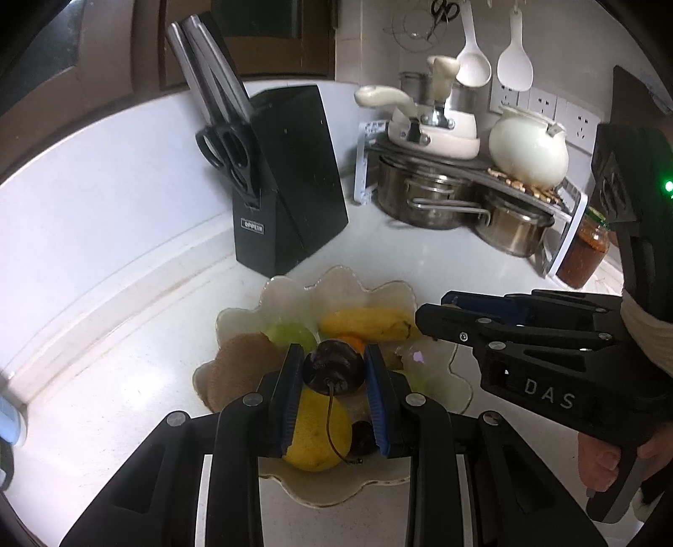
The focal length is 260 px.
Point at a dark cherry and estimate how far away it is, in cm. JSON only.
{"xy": [335, 363], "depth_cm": 10.7}
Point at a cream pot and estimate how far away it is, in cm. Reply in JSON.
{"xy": [526, 143], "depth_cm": 27.3}
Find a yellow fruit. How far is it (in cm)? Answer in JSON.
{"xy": [309, 452], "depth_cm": 13.0}
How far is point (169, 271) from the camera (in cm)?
29.7
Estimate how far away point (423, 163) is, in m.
0.367
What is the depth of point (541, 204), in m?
0.284
